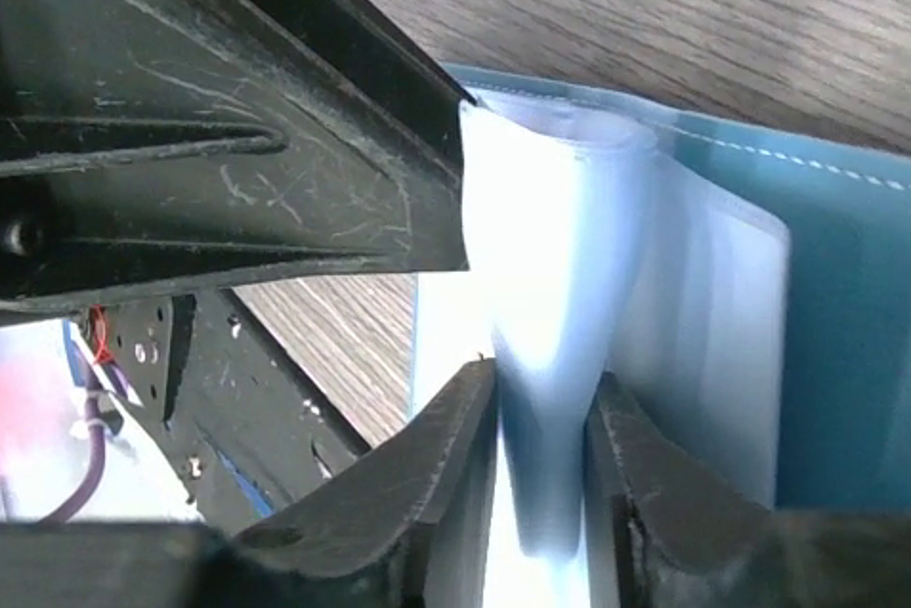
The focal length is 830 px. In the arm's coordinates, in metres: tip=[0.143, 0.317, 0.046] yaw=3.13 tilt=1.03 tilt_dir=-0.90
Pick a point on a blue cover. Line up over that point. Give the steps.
Blue cover: at (900, 327)
Spot straight below the gripper: (647, 357)
Error right in the image ≈ 0.054 m
Error up in the image ≈ 0.016 m
Image right, in the arm's axes = (cos(yaw), sin(yaw)) = (cos(3.13), sin(3.13)) = (-1.000, 0.012)
Image up, in the arm's axes = (-sin(yaw), cos(yaw)) = (-0.012, -1.000)
Move = error right × image right + error up × image up = 0.054 × (-1.000, 0.012) + 0.016 × (-0.012, -1.000) = (-0.054, -0.015) m
Goal = tip + move = (0.143, 0.317) + (-0.054, -0.015) = (0.089, 0.302) m
Distance to move = √((-0.054)² + (-0.015)²) = 0.056 m
Already lined up (within 0.02 m)? 0.056 ≥ 0.02, so no
